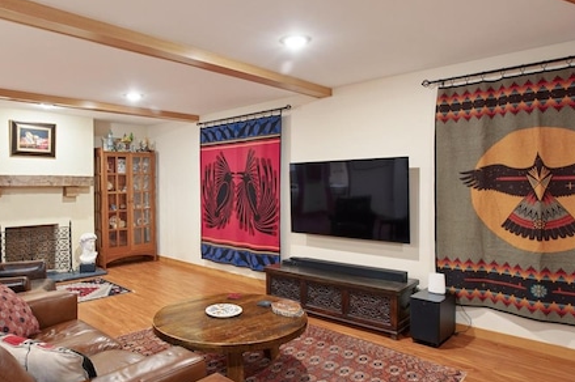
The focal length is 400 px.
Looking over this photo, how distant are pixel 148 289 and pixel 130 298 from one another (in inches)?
15.9

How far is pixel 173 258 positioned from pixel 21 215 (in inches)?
91.4

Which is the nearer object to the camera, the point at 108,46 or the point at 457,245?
the point at 108,46

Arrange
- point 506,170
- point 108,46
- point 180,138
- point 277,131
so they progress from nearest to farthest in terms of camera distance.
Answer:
point 108,46 < point 506,170 < point 277,131 < point 180,138

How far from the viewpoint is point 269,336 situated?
2473mm

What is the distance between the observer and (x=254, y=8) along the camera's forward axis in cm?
235

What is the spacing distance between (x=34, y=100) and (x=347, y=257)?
3.92 m

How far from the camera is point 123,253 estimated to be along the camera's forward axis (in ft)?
21.0

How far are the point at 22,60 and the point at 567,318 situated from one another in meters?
4.70

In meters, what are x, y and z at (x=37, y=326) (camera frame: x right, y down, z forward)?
(-1.60, 0.86, 2.47)

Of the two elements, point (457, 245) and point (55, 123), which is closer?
point (457, 245)

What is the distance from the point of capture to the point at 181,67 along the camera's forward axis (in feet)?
11.6

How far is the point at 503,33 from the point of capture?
114 inches

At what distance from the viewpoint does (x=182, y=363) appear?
1.73m

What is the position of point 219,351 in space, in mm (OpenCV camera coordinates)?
(-400, 922, 2317)

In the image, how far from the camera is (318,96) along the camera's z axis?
4.34 m

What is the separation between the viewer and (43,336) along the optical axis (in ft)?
7.91

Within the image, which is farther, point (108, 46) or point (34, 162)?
point (34, 162)

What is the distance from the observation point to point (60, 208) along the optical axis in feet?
19.1

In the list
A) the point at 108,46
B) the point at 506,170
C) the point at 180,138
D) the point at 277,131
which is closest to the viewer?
the point at 108,46

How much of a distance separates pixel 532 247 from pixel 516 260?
16cm

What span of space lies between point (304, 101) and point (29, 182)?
396 centimetres

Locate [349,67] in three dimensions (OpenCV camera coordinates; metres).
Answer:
(0.55, -1.13, 3.64)
